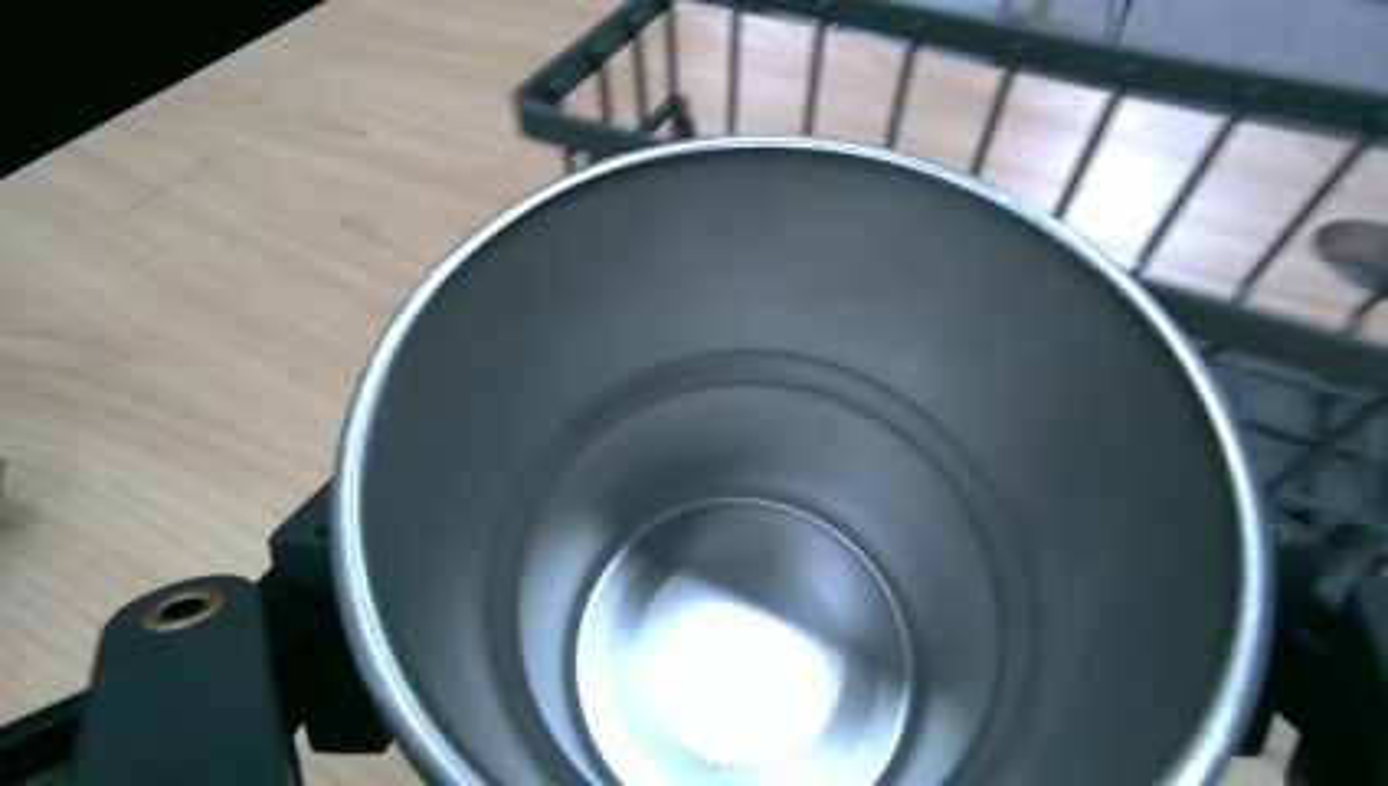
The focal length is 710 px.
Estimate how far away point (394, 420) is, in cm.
6.2
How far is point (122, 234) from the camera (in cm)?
29.9
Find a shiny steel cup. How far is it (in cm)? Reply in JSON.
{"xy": [797, 502], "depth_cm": 11.3}
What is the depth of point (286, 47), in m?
0.40
